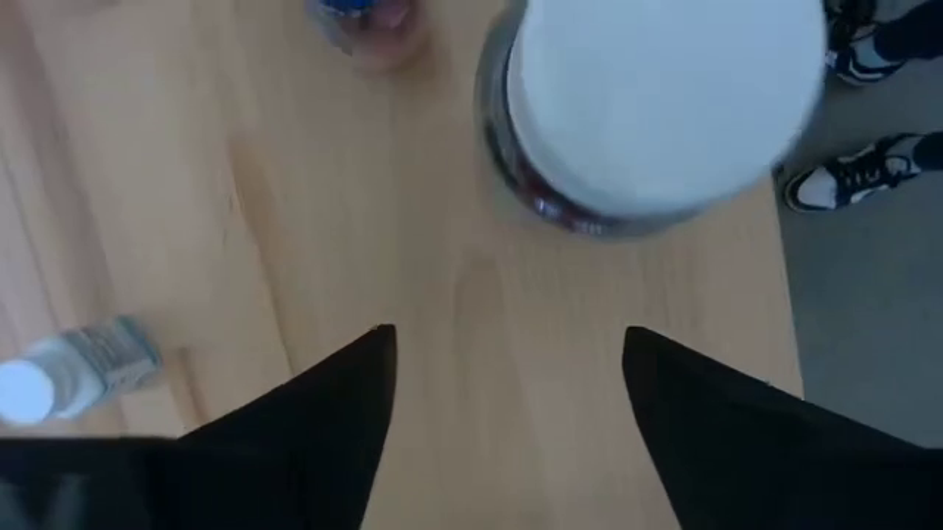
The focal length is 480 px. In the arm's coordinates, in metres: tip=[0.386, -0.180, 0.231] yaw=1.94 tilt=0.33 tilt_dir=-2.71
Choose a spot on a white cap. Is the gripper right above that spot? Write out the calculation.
White cap: at (27, 383)
Spot straight below the gripper: (504, 311)
Error right in the picture ≈ -0.269 m
Error up in the picture ≈ -0.047 m
Picture right, in the arm's axes = (cos(yaw), sin(yaw)) = (cos(1.94), sin(1.94)) = (-0.361, 0.933)
Picture up, in the arm's axes = (-sin(yaw), cos(yaw)) = (-0.933, -0.361)
Move = error right × picture right + error up × picture up = -0.269 × (-0.361, 0.933) + (-0.047) × (-0.933, -0.361) = (0.141, -0.234) m
New position = tip + move = (0.386, -0.180) + (0.141, -0.234) = (0.527, -0.414) m
Distance to move = √(0.141² + (-0.234)²) = 0.273 m
Lined up (within 0.02 m)? 0.273 ≥ 0.02, so no
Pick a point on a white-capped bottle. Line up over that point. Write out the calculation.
White-capped bottle: at (86, 365)
Spot straight below the gripper: (504, 311)
Error right in the picture ≈ -0.256 m
Error up in the picture ≈ -0.043 m
Picture right, in the arm's axes = (cos(yaw), sin(yaw)) = (cos(1.94), sin(1.94)) = (-0.361, 0.933)
Picture up, in the arm's axes = (-sin(yaw), cos(yaw)) = (-0.933, -0.361)
Move = error right × picture right + error up × picture up = -0.256 × (-0.361, 0.933) + (-0.043) × (-0.933, -0.361) = (0.133, -0.223) m
New position = tip + move = (0.386, -0.180) + (0.133, -0.223) = (0.519, -0.403) m
Distance to move = √(0.133² + (-0.223)²) = 0.260 m
Lined up already (within 0.02 m)? 0.260 ≥ 0.02, so no
